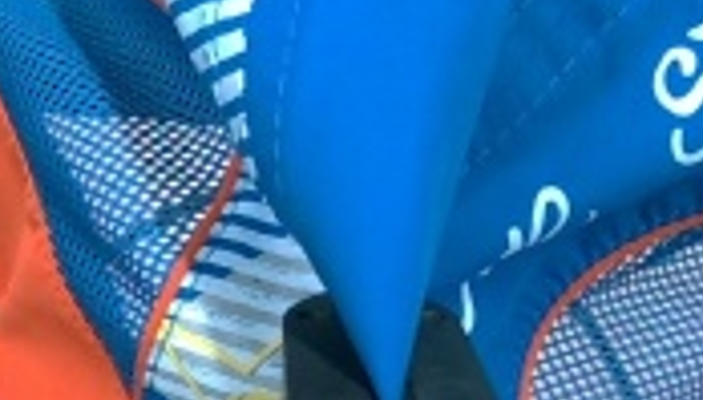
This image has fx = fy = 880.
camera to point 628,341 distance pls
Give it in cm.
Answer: ~13.5 centimeters.
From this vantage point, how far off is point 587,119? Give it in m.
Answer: ~0.125 meters.
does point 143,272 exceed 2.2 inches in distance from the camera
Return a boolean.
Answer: True
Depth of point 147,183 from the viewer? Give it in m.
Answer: ~0.134 meters.
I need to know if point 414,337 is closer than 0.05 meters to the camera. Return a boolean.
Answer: False
